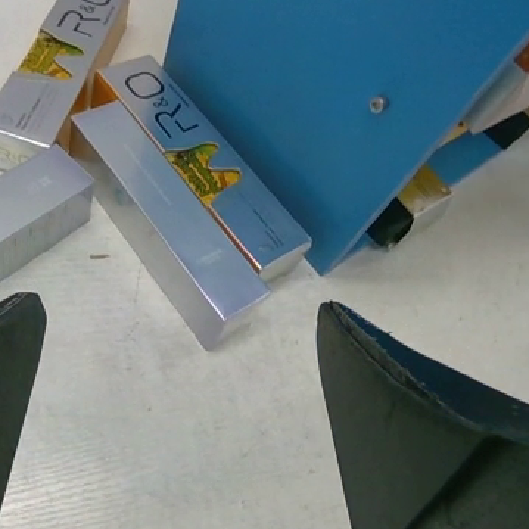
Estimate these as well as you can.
my fingertips and the silver foil-faced toothpaste box at pixel (25, 121): how far apart?
A: 13.0 centimeters
B: 50.9 centimeters
C: 25.7 centimeters
C
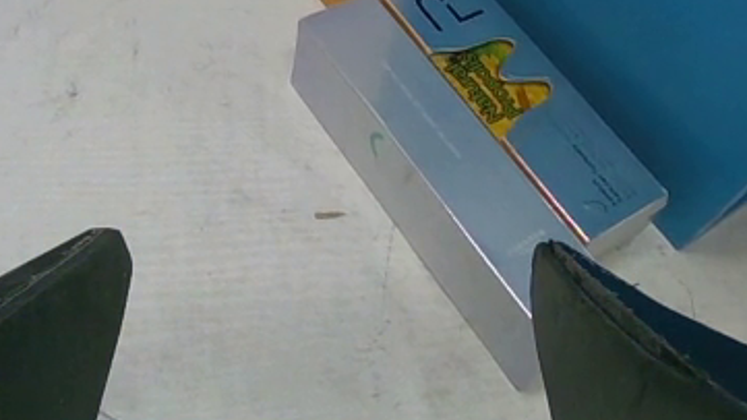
my fingertips and the long silver-grey cardboard toothpaste box at pixel (437, 172): how far apart?
A: 16.3 centimeters
B: 11.1 centimeters
A
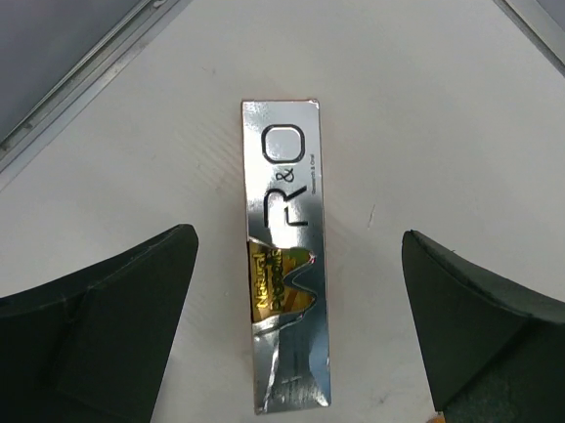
my fingertips and the silver foil-faced toothpaste box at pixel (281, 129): how far apart?
A: 2.3 centimeters
B: 9.6 centimeters
C: 19.7 centimeters
D: 4.7 centimeters
B
